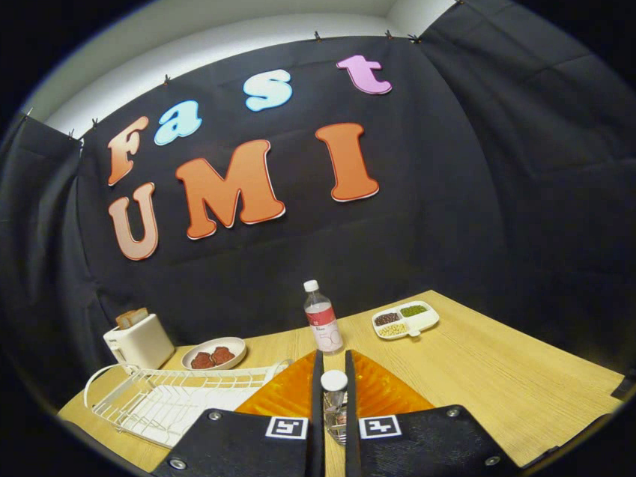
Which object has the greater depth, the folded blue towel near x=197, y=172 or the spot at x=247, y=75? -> folded blue towel not found
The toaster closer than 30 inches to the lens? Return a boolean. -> true
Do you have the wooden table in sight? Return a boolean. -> true
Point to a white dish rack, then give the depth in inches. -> x=175, y=403, 13 inches
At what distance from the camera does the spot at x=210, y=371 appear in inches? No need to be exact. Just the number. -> 14
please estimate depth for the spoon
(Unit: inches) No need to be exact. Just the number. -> not found
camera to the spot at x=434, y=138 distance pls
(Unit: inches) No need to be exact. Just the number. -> 29
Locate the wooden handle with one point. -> wooden handle not found
